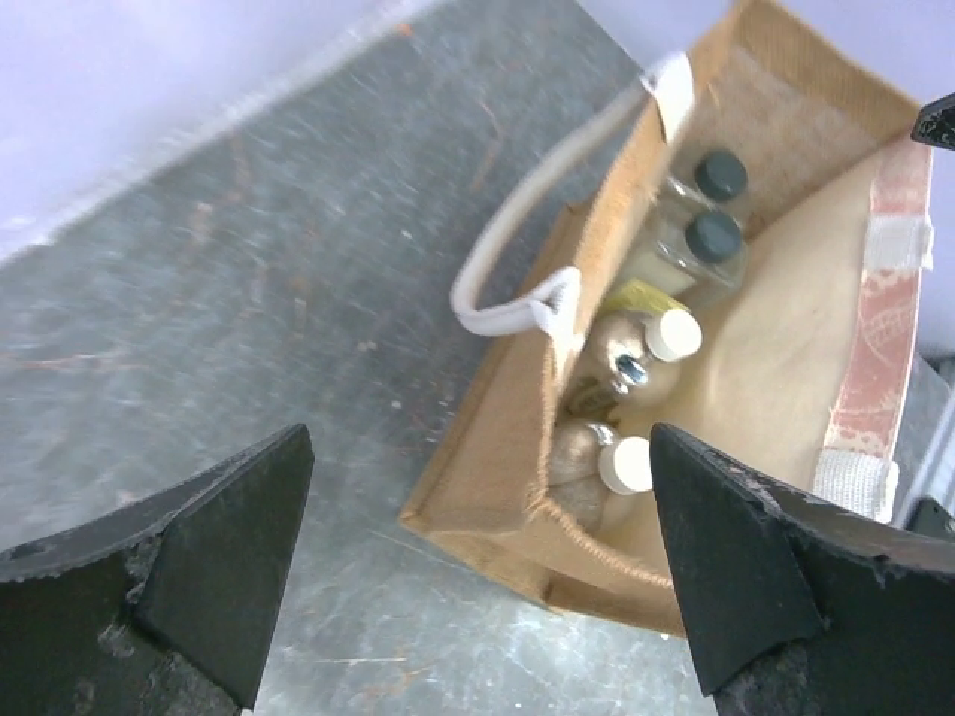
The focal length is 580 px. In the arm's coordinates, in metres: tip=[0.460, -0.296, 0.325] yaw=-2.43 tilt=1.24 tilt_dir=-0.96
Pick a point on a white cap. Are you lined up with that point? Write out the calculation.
White cap: at (675, 334)
Going straight down, the gripper lands at: (361, 518)
Gap right in the picture ≈ 0.170 m
Gap up in the picture ≈ 0.103 m
Picture right, in the arm's axes = (cos(yaw), sin(yaw)) = (cos(-2.43), sin(-2.43)) = (-0.757, -0.653)
Picture up, in the arm's axes = (-sin(yaw), cos(yaw)) = (0.653, -0.757)
Move = gap right × picture right + gap up × picture up = 0.170 × (-0.757, -0.653) + 0.103 × (0.653, -0.757) = (-0.061, -0.189) m
New position = tip + move = (0.460, -0.296) + (-0.061, -0.189) = (0.399, -0.485) m
Distance to move = √((-0.061)² + (-0.189)²) = 0.199 m
Lined up (within 0.02 m)? 0.199 ≥ 0.02, so no
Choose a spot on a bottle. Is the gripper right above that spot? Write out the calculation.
Bottle: at (631, 357)
Going straight down, the gripper lands at: (361, 518)
Gap right in the picture ≈ 0.160 m
Gap up in the picture ≈ 0.098 m
Picture right, in the arm's axes = (cos(yaw), sin(yaw)) = (cos(-2.43), sin(-2.43)) = (-0.757, -0.653)
Picture up, in the arm's axes = (-sin(yaw), cos(yaw)) = (0.653, -0.757)
Move = gap right × picture right + gap up × picture up = 0.160 × (-0.757, -0.653) + 0.098 × (0.653, -0.757) = (-0.057, -0.179) m
New position = tip + move = (0.460, -0.296) + (-0.057, -0.179) = (0.403, -0.475) m
Distance to move = √((-0.057)² + (-0.179)²) = 0.188 m
Lined up (within 0.02 m)? 0.188 ≥ 0.02, so no
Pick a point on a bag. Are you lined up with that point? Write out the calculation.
Bag: at (794, 384)
Going straight down, the gripper lands at: (361, 518)
Gap right in the picture ≈ 0.223 m
Gap up in the picture ≈ 0.064 m
Picture right, in the arm's axes = (cos(yaw), sin(yaw)) = (cos(-2.43), sin(-2.43)) = (-0.757, -0.653)
Picture up, in the arm's axes = (-sin(yaw), cos(yaw)) = (0.653, -0.757)
Move = gap right × picture right + gap up × picture up = 0.223 × (-0.757, -0.653) + 0.064 × (0.653, -0.757) = (-0.127, -0.194) m
New position = tip + move = (0.460, -0.296) + (-0.127, -0.194) = (0.333, -0.490) m
Distance to move = √((-0.127)² + (-0.194)²) = 0.232 m
Lined up (within 0.02 m)? 0.232 ≥ 0.02, so no
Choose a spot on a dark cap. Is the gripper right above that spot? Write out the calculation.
Dark cap: at (721, 178)
Going straight down, the gripper lands at: (361, 518)
Gap right in the picture ≈ 0.210 m
Gap up in the picture ≈ 0.214 m
Picture right, in the arm's axes = (cos(yaw), sin(yaw)) = (cos(-2.43), sin(-2.43)) = (-0.757, -0.653)
Picture up, in the arm's axes = (-sin(yaw), cos(yaw)) = (0.653, -0.757)
Move = gap right × picture right + gap up × picture up = 0.210 × (-0.757, -0.653) + 0.214 × (0.653, -0.757) = (-0.019, -0.299) m
New position = tip + move = (0.460, -0.296) + (-0.019, -0.299) = (0.441, -0.595) m
Distance to move = √((-0.019)² + (-0.299)²) = 0.300 m
Lined up (within 0.02 m)? 0.300 ≥ 0.02, so no
